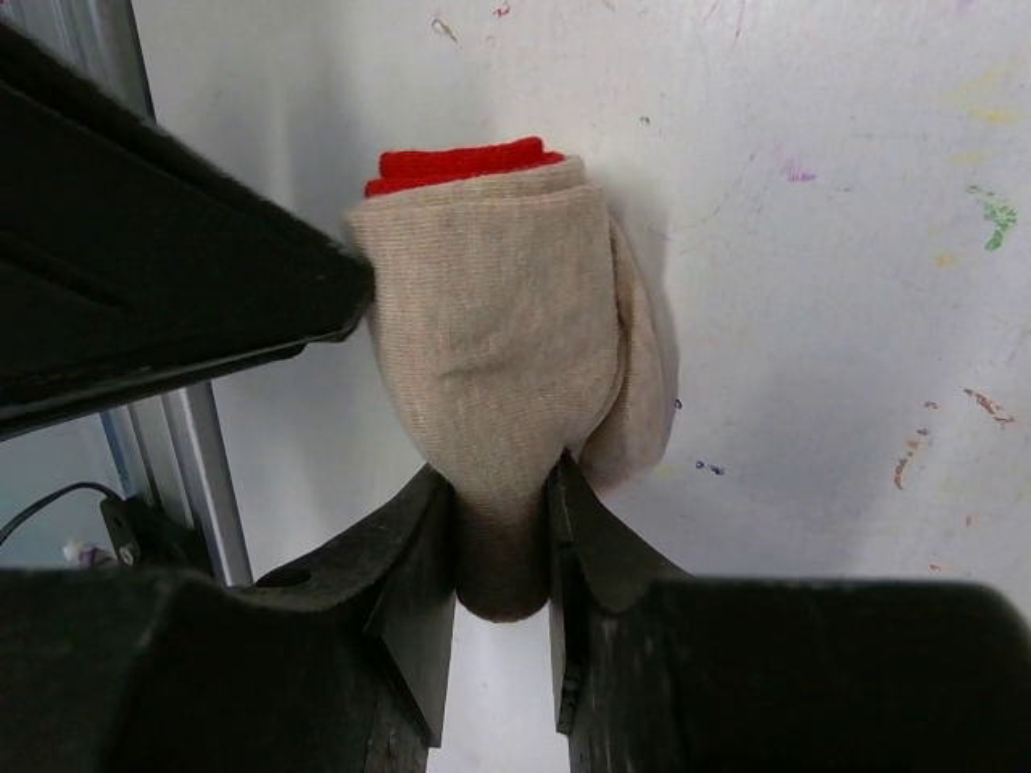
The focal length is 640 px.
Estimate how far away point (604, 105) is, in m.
0.119
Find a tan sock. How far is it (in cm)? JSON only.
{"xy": [509, 321], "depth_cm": 10.8}
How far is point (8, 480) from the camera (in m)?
0.392
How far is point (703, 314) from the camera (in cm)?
12.6
